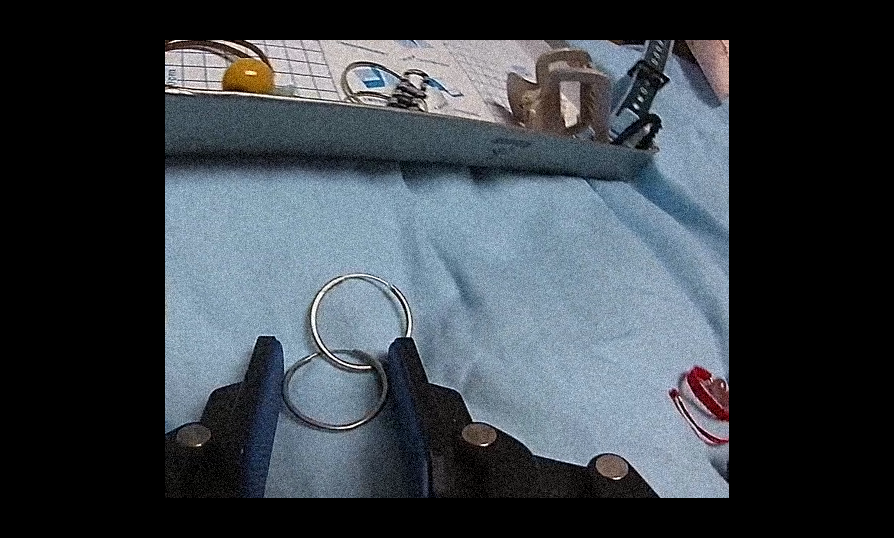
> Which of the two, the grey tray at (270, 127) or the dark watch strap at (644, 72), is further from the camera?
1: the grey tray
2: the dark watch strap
2
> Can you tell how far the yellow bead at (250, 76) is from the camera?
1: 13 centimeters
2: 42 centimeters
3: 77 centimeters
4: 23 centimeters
1
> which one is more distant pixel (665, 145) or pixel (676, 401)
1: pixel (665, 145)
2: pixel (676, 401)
1
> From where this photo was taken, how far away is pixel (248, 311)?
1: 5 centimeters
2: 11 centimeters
2
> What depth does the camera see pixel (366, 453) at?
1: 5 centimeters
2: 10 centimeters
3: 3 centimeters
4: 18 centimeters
2
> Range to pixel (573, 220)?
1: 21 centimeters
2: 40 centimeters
1
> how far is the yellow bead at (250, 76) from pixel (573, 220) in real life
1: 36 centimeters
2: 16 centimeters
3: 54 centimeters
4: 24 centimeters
2
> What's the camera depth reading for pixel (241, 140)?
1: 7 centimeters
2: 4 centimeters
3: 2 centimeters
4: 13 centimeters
4
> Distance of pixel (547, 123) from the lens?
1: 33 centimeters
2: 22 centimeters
2
